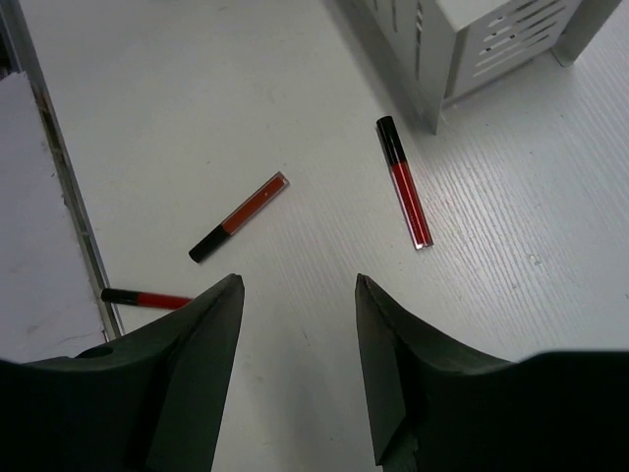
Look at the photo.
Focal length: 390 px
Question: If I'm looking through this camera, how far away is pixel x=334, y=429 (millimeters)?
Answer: 292 millimetres

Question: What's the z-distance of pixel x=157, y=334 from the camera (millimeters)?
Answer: 88 millimetres

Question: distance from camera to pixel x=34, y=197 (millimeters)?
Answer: 377 millimetres

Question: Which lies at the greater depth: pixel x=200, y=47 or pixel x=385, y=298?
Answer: pixel x=200, y=47

